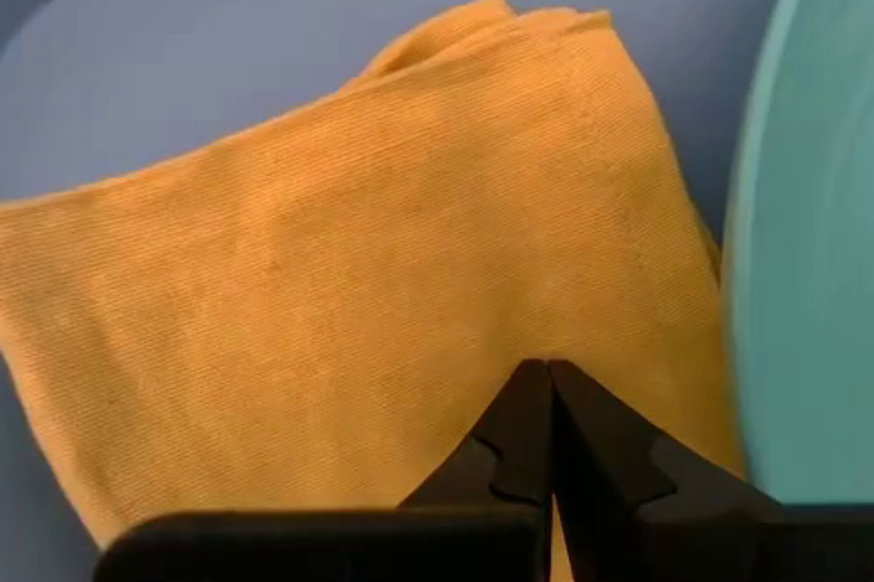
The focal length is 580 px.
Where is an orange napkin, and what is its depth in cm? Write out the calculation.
Pixel: (322, 290)
Edges: (48, 464), (692, 203)
Apparent size = √((692 − 48)² + (464 − 203)²) = 695 px
Real size ≈ 12.2 cm
Distance = focal length × real size / apparent size = 580 × 12.2 / 695 = 10.2 cm
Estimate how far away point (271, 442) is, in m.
0.101
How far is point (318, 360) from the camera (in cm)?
10.1
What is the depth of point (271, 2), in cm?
11.2
